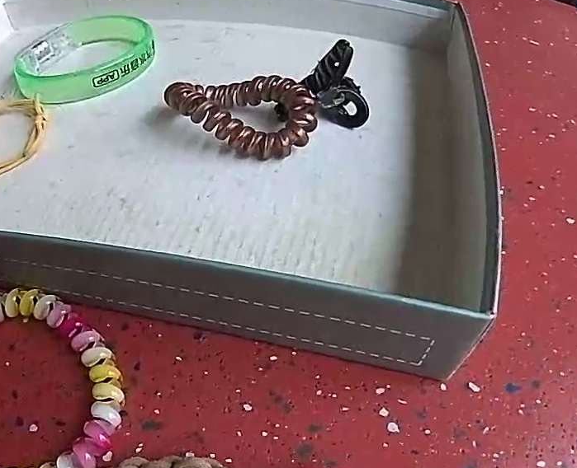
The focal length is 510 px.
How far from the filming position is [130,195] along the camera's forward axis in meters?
0.182

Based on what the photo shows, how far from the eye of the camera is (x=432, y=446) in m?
0.128

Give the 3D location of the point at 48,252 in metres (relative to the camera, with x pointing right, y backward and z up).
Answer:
(-0.066, -0.130, -0.003)

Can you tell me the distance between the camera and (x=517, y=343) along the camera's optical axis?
15.2 centimetres

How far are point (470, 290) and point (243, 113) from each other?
0.405 feet

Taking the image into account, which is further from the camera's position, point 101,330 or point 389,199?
point 389,199

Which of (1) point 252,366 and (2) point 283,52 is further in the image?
(2) point 283,52

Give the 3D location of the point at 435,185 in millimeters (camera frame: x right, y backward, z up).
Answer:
(57, -194, 21)

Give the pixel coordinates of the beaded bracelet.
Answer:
(24, 395)

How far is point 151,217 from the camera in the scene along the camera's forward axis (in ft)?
0.573

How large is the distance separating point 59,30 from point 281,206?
0.180 meters

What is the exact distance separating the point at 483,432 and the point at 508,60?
244mm

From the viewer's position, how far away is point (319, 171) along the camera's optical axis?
194 mm

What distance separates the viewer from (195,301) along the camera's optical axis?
5.32 inches

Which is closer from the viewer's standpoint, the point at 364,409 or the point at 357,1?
the point at 364,409

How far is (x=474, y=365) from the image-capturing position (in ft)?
0.478

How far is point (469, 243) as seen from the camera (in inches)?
5.98

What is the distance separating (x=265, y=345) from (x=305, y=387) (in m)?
0.018
